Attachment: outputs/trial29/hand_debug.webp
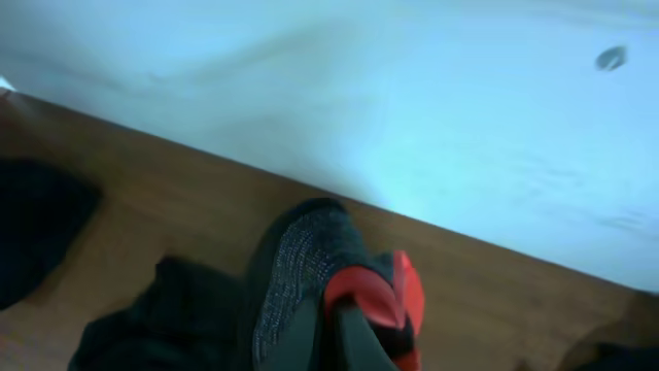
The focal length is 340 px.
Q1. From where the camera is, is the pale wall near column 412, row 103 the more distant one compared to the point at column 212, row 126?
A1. No.

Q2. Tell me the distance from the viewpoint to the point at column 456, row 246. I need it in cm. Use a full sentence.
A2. The z-distance from the camera to the point at column 456, row 246 is 52.3 cm.

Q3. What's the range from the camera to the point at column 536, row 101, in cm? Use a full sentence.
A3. Measured from the camera, the point at column 536, row 101 is 30.3 cm away.

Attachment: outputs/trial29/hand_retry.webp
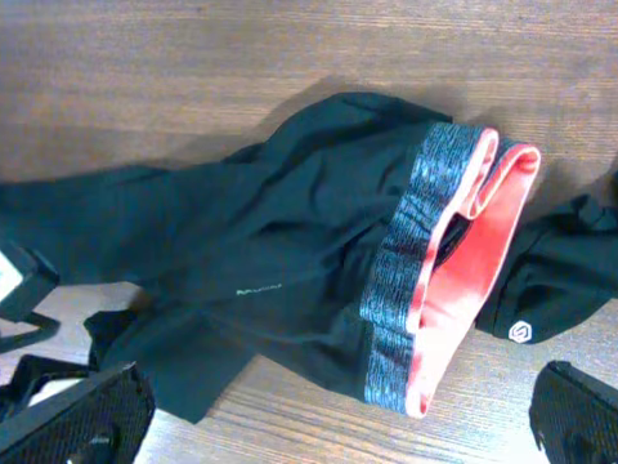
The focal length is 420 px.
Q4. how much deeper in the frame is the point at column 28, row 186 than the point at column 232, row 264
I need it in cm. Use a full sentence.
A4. With the point at column 232, row 264 set to zero depth, the point at column 28, row 186 sits at 12.6 cm.

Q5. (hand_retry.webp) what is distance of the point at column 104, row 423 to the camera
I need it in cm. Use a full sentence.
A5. Measured from the camera, the point at column 104, row 423 is 8.3 cm away.

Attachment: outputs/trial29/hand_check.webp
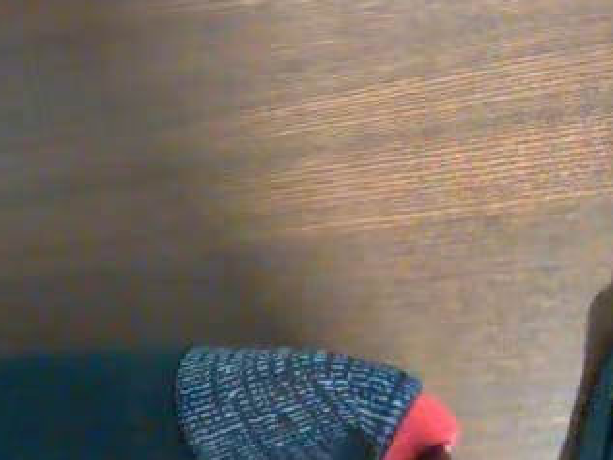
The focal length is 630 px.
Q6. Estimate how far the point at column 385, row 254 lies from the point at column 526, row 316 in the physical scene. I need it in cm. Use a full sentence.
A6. The estimated distance from the point at column 385, row 254 to the point at column 526, row 316 is 6.7 cm.

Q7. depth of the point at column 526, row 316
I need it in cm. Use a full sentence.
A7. The distance from the camera to the point at column 526, row 316 is 26.1 cm.

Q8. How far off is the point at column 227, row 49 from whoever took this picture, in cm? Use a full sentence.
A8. Judging by eye, the point at column 227, row 49 is 30.4 cm from the camera.

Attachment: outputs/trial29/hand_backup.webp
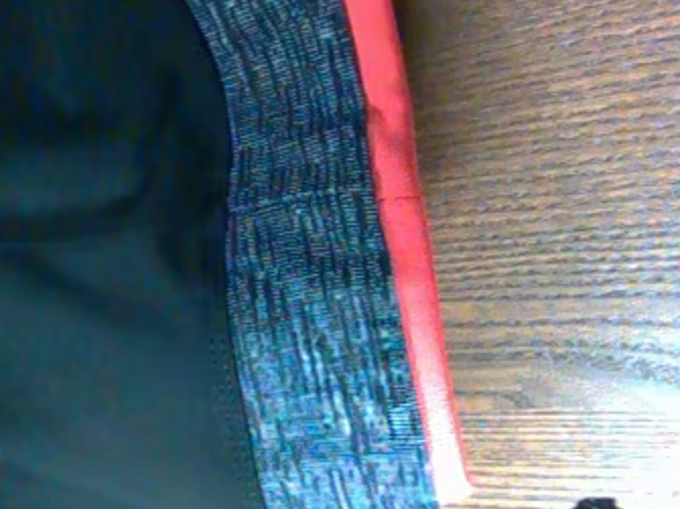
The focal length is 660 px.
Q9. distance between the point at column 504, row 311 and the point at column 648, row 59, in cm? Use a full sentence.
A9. Taking depth into account, the point at column 504, row 311 and the point at column 648, row 59 are 6.1 cm apart.

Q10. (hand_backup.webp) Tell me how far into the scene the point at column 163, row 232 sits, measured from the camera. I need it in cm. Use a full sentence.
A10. Judging by eye, the point at column 163, row 232 is 16.1 cm from the camera.

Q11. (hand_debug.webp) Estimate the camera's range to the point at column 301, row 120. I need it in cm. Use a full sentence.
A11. The distance between the lens and the point at column 301, row 120 is 45.7 cm.

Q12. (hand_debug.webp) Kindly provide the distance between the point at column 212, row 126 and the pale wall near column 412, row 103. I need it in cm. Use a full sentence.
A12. The real-world distance between the point at column 212, row 126 and the pale wall near column 412, row 103 is approximately 34.7 cm.

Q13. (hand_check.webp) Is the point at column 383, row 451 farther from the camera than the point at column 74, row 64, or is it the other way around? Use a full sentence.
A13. Looking at the point at column 383, row 451 and the point at column 74, row 64, the one further back is the point at column 74, row 64.

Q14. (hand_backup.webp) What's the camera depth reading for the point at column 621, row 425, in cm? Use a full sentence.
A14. Looking through the camera, the point at column 621, row 425 is about 16.1 cm away.

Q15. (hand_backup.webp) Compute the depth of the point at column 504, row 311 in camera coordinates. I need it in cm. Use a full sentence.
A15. The range from the camera to the point at column 504, row 311 is 16.2 cm.

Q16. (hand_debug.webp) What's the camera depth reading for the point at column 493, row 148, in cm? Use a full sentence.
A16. The depth of the point at column 493, row 148 is 36.8 cm.

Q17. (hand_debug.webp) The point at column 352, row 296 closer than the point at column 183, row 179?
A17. Yes.

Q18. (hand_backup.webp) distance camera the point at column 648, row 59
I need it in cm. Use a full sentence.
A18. The camera sees the point at column 648, row 59 at a depth of 14.5 cm.

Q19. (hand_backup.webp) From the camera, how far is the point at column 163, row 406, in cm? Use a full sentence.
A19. The point at column 163, row 406 has a depth from the camera of 16.4 cm.

